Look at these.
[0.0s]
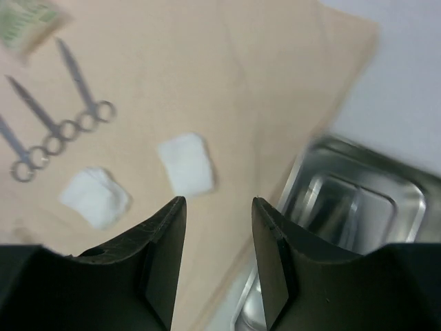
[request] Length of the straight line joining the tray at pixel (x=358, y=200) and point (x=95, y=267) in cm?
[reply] 31.5
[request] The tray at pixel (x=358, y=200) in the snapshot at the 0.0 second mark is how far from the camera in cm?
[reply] 30.4
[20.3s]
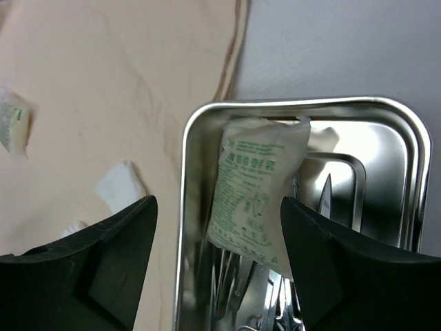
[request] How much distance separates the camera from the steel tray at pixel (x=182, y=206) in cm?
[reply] 21.7
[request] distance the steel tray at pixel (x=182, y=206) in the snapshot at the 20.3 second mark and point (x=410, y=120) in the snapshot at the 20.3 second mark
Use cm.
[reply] 15.9
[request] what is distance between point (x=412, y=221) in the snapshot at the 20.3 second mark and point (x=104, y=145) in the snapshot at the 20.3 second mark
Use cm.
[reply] 31.5
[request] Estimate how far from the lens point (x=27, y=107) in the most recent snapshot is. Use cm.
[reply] 43.4
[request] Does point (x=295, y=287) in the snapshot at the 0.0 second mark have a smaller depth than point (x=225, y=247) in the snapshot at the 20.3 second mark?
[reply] Yes
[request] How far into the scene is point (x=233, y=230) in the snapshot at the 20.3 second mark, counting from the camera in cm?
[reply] 19.1
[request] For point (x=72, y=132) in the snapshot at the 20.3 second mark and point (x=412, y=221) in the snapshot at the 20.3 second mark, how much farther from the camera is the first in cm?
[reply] 22.0
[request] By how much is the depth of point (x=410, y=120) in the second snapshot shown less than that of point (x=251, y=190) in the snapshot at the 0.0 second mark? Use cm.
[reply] 17.6
